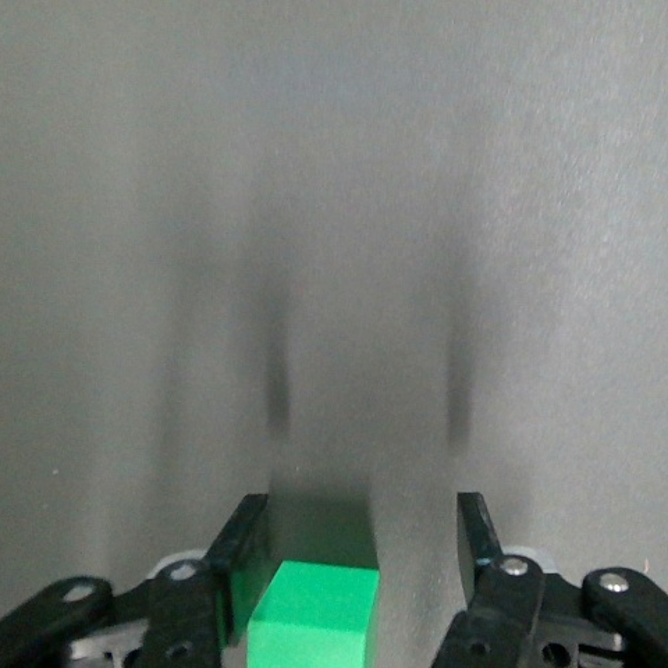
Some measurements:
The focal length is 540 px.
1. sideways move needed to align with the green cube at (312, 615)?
Left by 1.5 cm.
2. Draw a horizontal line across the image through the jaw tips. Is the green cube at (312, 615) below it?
Yes.
